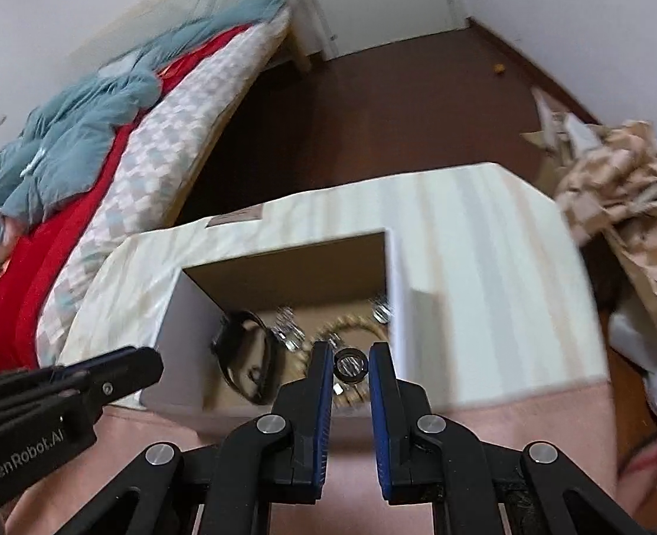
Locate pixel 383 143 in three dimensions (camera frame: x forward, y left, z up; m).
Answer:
(1.223, -0.193, 0.437)

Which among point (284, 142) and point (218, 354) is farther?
point (284, 142)

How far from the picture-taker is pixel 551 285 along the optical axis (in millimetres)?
231

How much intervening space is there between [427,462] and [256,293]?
0.244 meters

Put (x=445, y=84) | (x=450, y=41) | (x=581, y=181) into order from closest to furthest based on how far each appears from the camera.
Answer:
1. (x=581, y=181)
2. (x=445, y=84)
3. (x=450, y=41)

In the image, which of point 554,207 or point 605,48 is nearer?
point 554,207

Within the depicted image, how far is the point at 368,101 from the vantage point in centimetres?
146.2

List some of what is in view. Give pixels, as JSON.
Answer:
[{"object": "dark ring", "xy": [351, 365]}]

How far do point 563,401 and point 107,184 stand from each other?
29.98 inches

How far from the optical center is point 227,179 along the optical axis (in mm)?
1416

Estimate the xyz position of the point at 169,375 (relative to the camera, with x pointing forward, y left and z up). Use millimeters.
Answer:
(245, 119, -80)

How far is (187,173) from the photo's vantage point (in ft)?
2.246

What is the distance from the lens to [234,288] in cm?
29.4

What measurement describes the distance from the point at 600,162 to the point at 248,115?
1.712 metres

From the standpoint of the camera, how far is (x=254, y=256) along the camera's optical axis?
262 millimetres

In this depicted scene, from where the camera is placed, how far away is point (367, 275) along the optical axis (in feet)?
0.875

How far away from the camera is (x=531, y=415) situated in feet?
0.613

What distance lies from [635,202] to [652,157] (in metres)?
0.101
